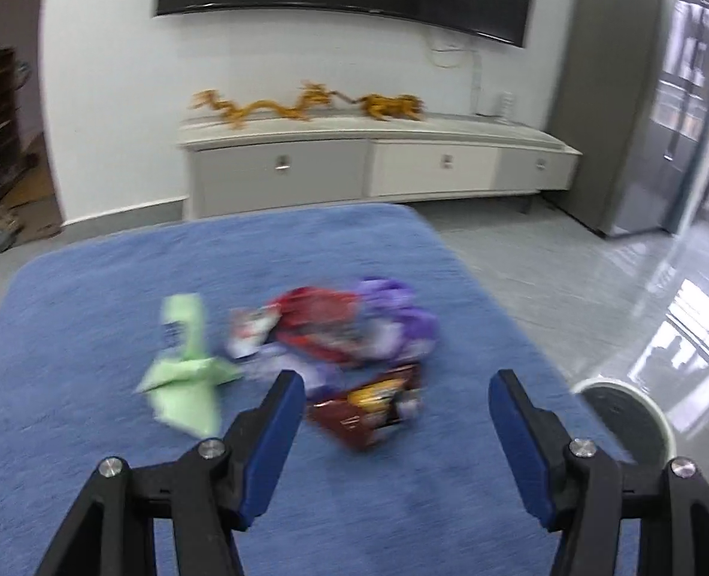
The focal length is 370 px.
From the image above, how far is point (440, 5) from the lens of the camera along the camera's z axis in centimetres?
110.8

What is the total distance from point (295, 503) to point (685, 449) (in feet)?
3.644

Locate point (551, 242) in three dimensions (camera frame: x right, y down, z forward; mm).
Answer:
(898, -206, 1500)

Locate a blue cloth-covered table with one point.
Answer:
(53, 414)

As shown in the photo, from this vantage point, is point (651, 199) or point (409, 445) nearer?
point (409, 445)

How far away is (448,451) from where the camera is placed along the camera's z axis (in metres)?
0.237

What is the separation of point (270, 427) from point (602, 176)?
1988 millimetres

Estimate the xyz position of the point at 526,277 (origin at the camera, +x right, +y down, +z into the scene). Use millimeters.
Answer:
(636, -37, 1258)

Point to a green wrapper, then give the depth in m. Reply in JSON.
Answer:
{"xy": [184, 361], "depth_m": 0.244}

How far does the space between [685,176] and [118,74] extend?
307.5cm

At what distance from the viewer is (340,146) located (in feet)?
3.766

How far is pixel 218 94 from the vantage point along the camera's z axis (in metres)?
1.136

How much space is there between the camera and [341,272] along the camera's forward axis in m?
0.393

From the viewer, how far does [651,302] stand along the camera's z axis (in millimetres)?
1202

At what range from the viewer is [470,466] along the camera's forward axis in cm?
22.8

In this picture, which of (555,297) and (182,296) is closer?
(182,296)

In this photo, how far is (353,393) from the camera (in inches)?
9.16

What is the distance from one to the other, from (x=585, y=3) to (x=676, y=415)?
1.982m

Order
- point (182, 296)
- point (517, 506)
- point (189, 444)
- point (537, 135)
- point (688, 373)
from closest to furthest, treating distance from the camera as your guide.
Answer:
point (517, 506)
point (189, 444)
point (182, 296)
point (688, 373)
point (537, 135)
